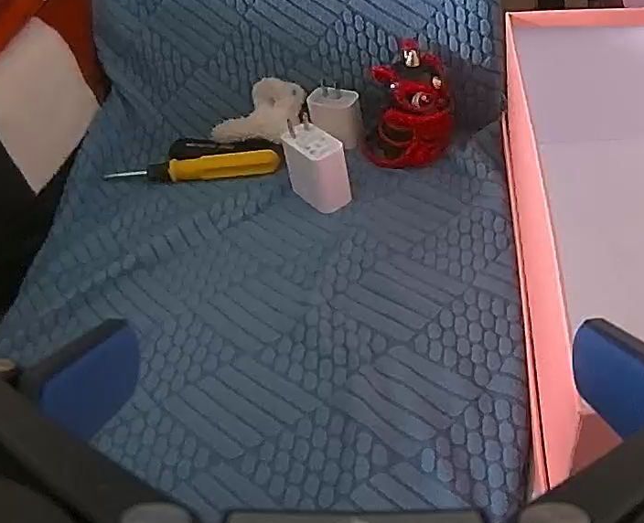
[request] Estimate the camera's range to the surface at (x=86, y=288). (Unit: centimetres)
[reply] 52.5 cm
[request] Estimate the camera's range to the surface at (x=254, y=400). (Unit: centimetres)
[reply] 43.2 cm
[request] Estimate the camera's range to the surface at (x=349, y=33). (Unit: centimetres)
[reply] 48.4 cm
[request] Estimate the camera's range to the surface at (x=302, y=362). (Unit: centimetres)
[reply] 44.9 cm
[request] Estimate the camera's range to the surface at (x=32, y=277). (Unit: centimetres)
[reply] 52.8 cm
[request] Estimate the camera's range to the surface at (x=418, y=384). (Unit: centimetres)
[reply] 41.9 cm
